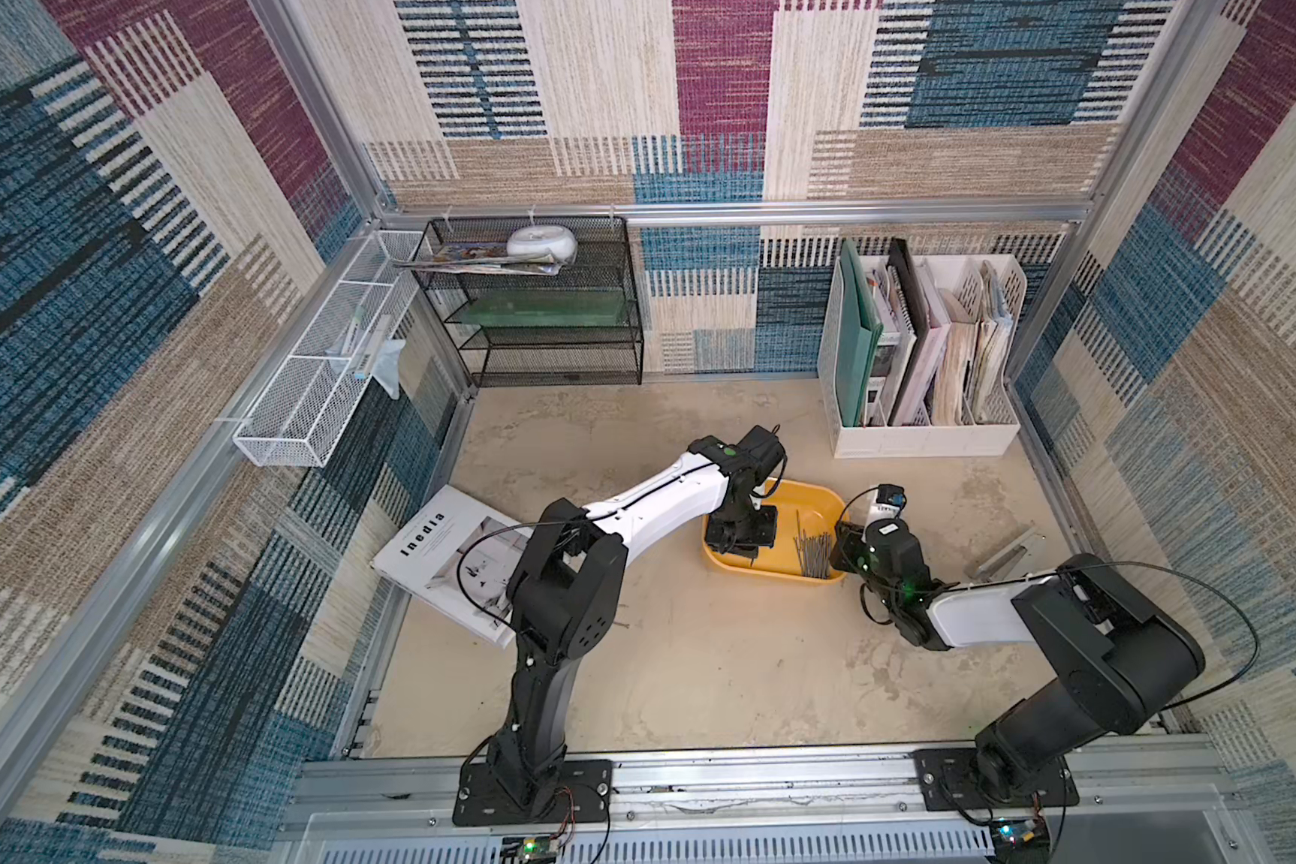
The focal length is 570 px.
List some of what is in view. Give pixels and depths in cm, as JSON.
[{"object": "green folder", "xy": [861, 325], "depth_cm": 86.8}, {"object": "white round object on shelf", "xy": [542, 240], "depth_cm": 91.0}, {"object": "black wire mesh shelf", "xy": [531, 301], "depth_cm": 109.6}, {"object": "white file organizer box", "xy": [918, 354], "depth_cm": 90.2}, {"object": "metal clip at right", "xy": [1026, 551], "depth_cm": 94.1}]
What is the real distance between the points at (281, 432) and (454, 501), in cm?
32.4
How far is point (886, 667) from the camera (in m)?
0.85
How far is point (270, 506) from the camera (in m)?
0.72
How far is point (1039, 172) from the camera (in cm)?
92.6
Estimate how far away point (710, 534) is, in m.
0.84
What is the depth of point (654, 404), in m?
1.21
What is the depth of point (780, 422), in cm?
116.0
